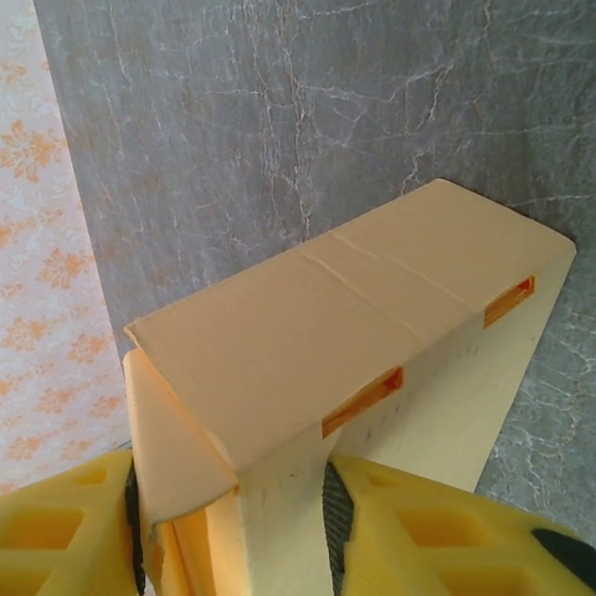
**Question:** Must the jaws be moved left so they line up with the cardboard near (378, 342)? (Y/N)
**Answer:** N

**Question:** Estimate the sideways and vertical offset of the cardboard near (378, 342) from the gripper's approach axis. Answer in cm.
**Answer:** Move the gripper 2.6cm to the right and 2.4cm up.

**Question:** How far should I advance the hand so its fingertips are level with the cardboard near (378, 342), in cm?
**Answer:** About 1.1cm along the axis.

